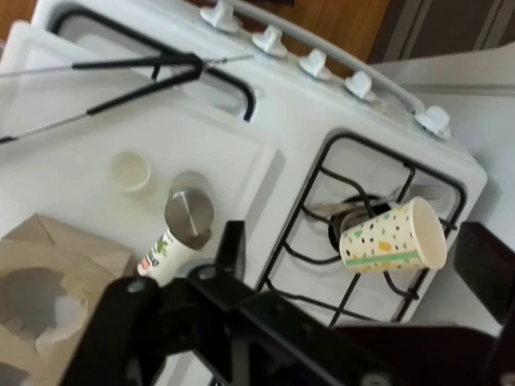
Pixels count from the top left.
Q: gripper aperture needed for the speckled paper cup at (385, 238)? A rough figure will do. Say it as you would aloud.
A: seven centimetres
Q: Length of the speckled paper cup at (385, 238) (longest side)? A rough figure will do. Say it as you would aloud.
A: thirteen centimetres
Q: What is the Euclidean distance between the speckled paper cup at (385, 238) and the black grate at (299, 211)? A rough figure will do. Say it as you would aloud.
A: twelve centimetres
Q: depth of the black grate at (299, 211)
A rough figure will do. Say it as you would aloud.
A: fifty-three centimetres
